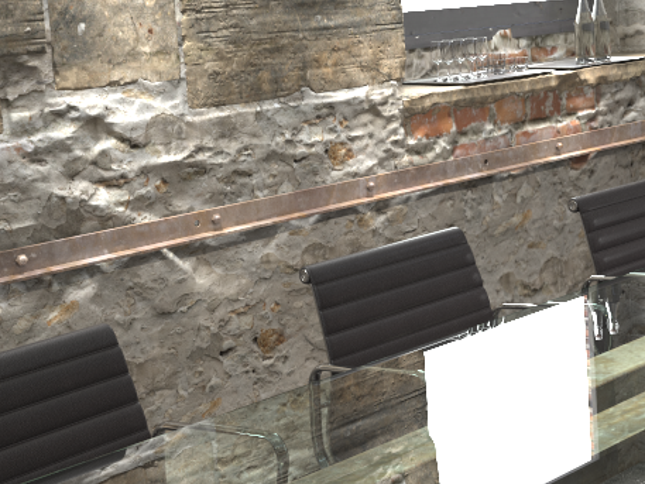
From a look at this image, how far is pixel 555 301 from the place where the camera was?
2.65 meters

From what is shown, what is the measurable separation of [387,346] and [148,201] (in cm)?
87

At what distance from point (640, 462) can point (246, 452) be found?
0.58 metres

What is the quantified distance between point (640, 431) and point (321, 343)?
1.82 metres

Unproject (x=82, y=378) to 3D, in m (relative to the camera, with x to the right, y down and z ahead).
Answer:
(-0.41, 0.23, 2.17)

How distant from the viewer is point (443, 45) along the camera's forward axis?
4.01 m

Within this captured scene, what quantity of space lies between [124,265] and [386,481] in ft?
5.08

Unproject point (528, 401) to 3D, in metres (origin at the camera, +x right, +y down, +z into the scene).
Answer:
(0.34, 0.26, 2.05)

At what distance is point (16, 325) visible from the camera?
3.00 m

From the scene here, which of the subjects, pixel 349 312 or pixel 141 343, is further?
pixel 141 343

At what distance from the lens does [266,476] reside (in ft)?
5.99

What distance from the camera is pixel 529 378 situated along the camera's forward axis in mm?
2159

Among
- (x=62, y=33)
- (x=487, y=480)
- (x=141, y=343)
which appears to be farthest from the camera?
(x=141, y=343)

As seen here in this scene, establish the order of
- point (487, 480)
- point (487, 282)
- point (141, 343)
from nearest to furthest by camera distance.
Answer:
point (487, 480) < point (141, 343) < point (487, 282)

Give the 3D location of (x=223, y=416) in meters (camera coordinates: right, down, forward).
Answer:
(-0.16, 0.29, 2.10)

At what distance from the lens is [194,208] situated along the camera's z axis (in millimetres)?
3316

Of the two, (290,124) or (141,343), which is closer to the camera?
(141,343)

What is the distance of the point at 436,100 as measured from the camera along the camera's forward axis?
384 cm

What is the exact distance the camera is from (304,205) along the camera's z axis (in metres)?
3.51

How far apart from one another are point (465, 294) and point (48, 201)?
3.31 feet

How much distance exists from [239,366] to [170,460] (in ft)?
5.04

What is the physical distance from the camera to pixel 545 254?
4291 millimetres
